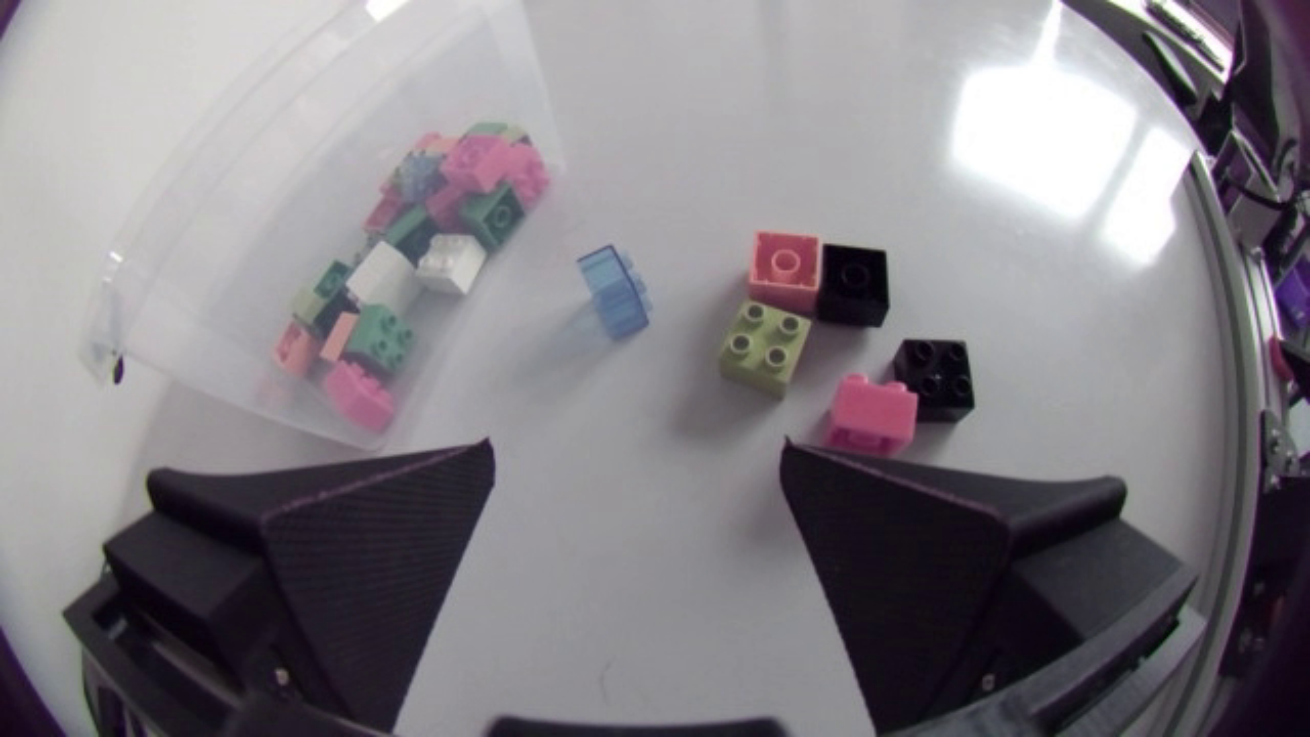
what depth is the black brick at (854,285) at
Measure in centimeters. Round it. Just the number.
19

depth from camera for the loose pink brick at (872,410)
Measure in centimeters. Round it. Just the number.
15

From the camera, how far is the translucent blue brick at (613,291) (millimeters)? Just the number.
208

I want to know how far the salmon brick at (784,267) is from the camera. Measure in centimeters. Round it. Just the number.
21

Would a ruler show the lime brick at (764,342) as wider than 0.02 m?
Yes

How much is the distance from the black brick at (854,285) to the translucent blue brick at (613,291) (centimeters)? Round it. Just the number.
11

